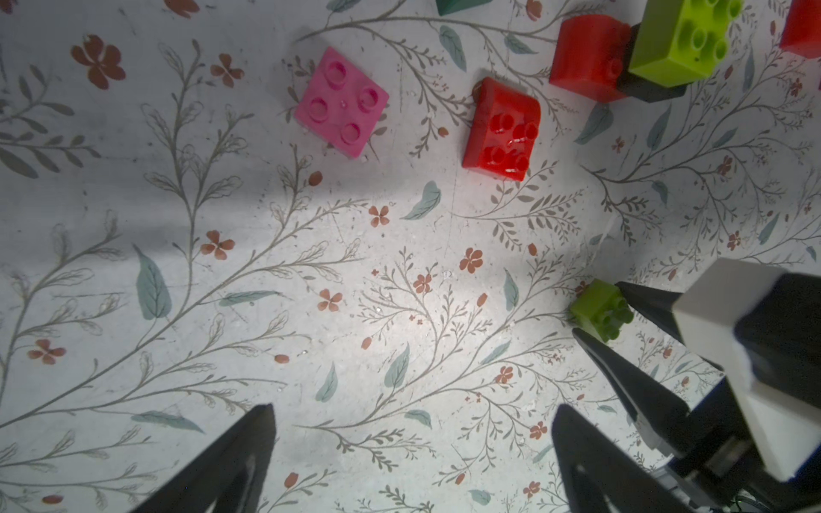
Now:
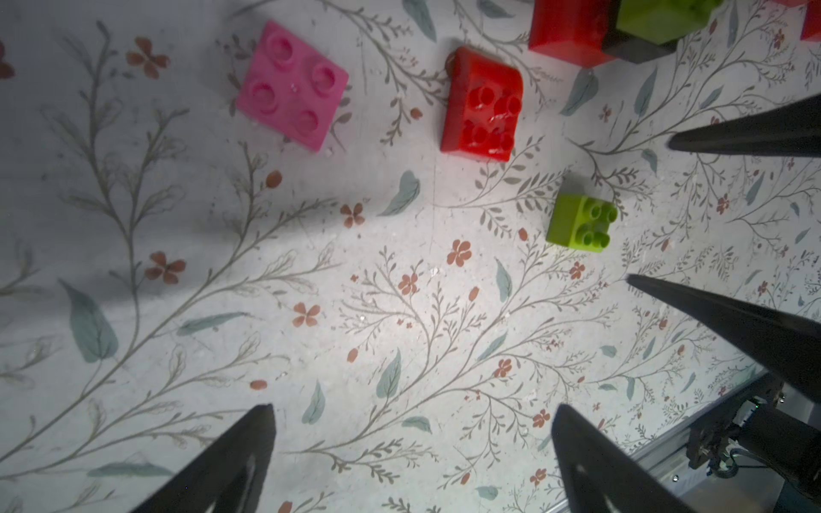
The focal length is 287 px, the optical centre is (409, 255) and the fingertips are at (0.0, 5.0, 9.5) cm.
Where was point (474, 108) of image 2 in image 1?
[496, 131]
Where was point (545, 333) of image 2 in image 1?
[547, 346]
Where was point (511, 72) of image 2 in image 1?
[531, 102]
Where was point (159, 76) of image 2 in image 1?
[234, 86]
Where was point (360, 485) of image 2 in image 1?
[360, 468]
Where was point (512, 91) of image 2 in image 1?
[531, 119]
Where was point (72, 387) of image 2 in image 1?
[130, 338]
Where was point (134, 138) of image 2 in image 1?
[208, 134]
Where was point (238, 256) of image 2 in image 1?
[278, 242]
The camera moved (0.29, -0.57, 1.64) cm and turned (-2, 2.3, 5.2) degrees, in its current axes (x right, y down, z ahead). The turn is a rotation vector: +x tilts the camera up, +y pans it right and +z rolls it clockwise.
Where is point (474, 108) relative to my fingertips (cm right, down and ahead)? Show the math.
Same point in image 1: (496, 131)
Lens distortion: small
With the camera's turn undone = (496, 131) rotated by (2, -2.3, -5.2) degrees = (473, 113)
Shift in y = 113 - 108 = 5 px, too small to triangulate
Depth ~ 13.4 cm
Right of the camera ~ 3.0 cm
Down from the camera ~ -6.5 cm
Offset = (right, down, depth) - fingertips = (3.0, -6.5, 13.4) - (0.0, 5.0, 9.5) = (3.0, -11.5, 3.9) cm
If I closed now, would that point be between the fingertips? no
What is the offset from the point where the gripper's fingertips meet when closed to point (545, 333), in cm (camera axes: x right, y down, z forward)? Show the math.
Same point in image 1: (547, 346)
Lens distortion: small, but non-square pixels can throw off triangulation
Depth ~ 21.8 cm
Right of the camera ~ 10.3 cm
Down from the camera ~ 5.6 cm
Offset = (right, down, depth) - fingertips = (10.3, 5.6, 21.8) - (0.0, 5.0, 9.5) = (10.3, 0.6, 12.3) cm
If I closed now, would that point be between the fingertips? no
